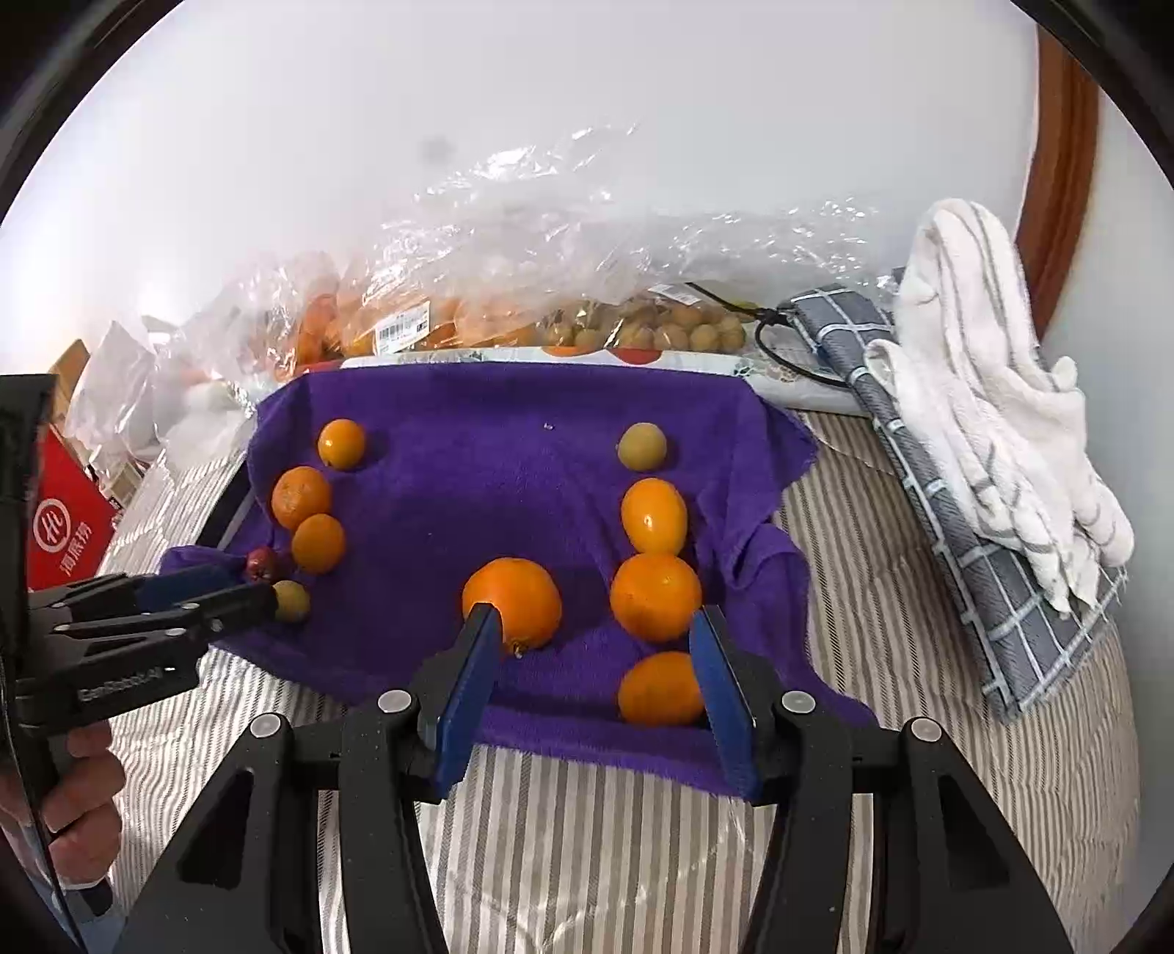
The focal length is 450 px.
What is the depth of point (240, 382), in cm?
30.5
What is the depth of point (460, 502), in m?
0.246
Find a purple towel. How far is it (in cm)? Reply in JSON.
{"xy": [486, 461], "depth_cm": 26.3}
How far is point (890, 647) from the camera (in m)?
0.183
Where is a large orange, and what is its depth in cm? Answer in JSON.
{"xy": [527, 601], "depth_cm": 17.3}
